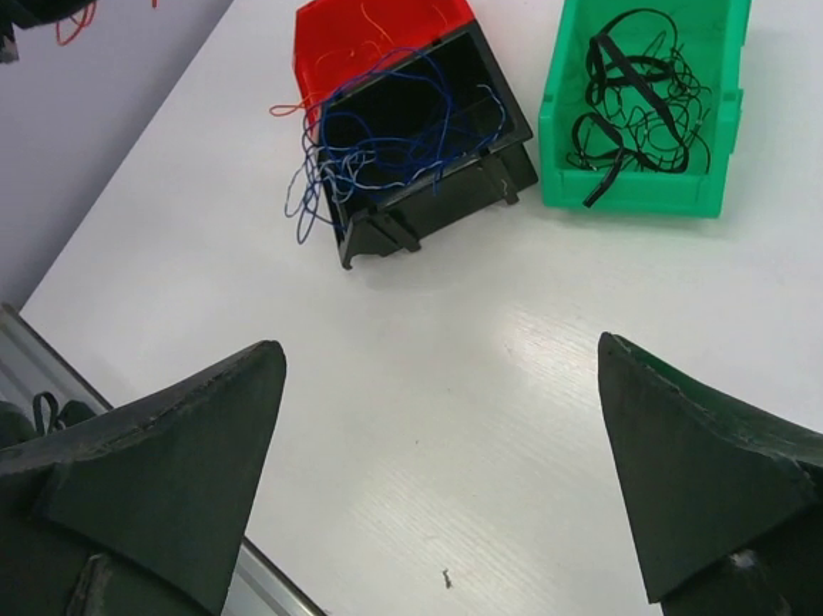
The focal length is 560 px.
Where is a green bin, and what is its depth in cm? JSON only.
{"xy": [641, 195], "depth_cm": 38.1}
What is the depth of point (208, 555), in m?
0.104
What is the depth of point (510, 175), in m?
0.421
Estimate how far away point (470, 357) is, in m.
0.421
